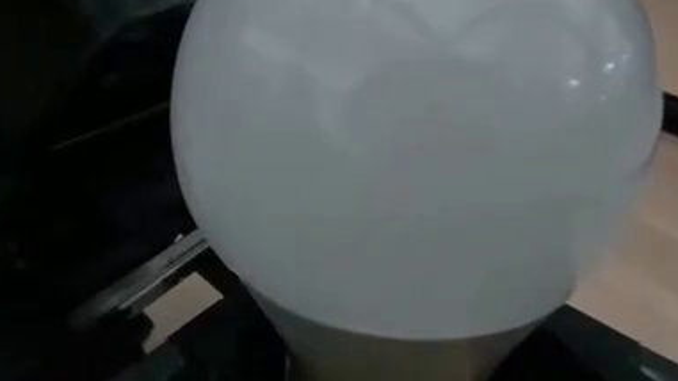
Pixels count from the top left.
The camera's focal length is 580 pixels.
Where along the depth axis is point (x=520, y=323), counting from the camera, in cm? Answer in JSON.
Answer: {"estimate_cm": 6.7}
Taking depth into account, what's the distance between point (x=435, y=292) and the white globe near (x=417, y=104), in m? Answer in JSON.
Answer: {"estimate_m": 0.021}
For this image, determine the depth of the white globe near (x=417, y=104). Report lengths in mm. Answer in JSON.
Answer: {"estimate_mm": 59}
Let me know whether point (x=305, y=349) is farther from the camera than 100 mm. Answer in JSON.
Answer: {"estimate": false}
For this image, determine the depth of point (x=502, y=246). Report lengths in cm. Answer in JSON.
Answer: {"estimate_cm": 6.2}
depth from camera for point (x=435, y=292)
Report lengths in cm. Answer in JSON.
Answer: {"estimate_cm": 6.4}
